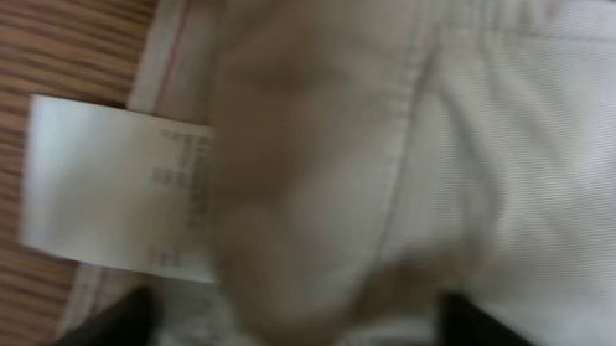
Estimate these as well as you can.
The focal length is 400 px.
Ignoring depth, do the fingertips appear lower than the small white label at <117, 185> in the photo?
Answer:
Yes.
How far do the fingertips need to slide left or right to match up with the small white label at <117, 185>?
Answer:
Should be 4.5 cm left.
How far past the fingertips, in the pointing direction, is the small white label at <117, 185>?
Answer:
That'd be 1.6 cm.
